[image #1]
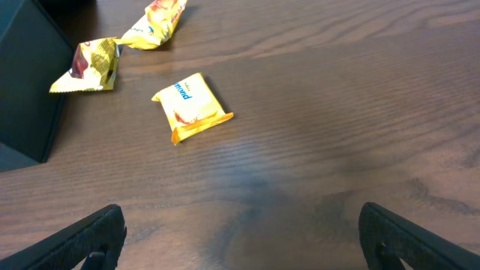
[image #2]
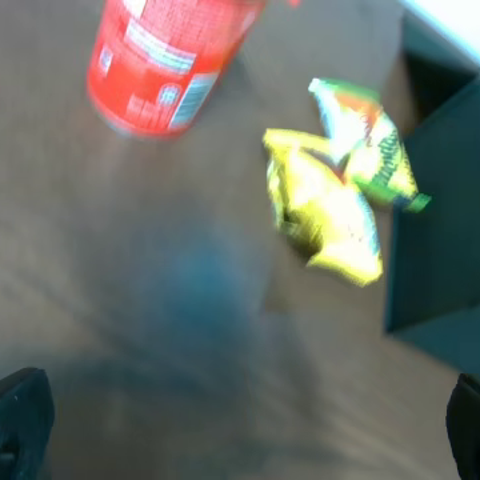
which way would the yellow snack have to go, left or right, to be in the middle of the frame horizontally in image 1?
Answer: right
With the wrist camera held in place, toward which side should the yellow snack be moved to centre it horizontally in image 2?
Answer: left
